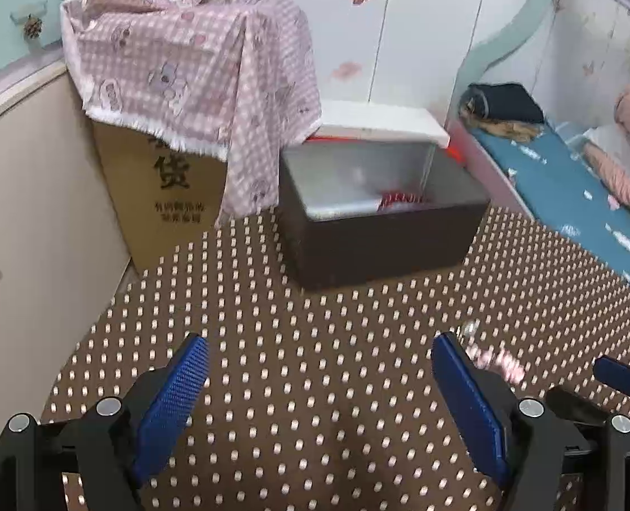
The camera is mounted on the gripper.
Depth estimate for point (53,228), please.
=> approximately 643 millimeters
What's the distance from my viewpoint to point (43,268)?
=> approximately 616 millimeters
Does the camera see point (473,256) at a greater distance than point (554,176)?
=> nope
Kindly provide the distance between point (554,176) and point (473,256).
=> approximately 1094 millimeters
